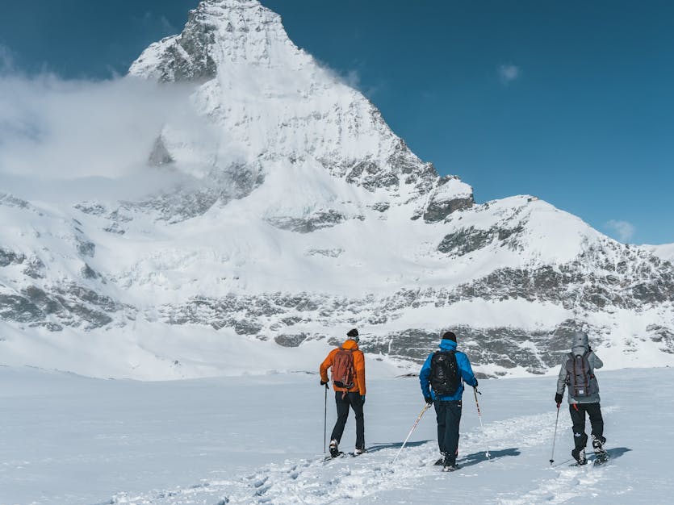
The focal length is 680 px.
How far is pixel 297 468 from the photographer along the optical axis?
34.4ft

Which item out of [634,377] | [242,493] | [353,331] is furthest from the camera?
[634,377]

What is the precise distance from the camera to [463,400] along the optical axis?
27923mm

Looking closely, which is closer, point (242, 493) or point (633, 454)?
point (242, 493)

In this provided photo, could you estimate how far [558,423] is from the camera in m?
17.5

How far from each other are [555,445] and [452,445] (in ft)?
12.2

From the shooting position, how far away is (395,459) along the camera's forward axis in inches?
445

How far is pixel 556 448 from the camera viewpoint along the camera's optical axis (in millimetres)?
13057

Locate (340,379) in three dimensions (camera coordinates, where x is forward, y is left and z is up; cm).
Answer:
(1258, -5, -235)

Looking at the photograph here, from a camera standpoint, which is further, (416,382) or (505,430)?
(416,382)

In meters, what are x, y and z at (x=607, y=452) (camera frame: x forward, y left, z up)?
(12.29, -4.73, -3.51)

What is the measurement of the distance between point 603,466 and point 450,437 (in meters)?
2.31

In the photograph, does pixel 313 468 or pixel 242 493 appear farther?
pixel 313 468

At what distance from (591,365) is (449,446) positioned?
2764 millimetres

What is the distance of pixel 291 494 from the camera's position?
8.79 metres

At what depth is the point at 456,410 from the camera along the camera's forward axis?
446 inches

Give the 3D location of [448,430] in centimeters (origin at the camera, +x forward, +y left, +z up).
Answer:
(1095, -176, -283)

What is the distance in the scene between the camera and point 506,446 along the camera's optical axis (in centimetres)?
1344

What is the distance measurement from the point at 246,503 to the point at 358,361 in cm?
474

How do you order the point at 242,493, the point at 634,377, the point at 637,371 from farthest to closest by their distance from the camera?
the point at 637,371
the point at 634,377
the point at 242,493

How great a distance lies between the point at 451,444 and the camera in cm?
1078

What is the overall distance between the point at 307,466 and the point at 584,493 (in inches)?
162

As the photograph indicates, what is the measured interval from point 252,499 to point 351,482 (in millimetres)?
1602
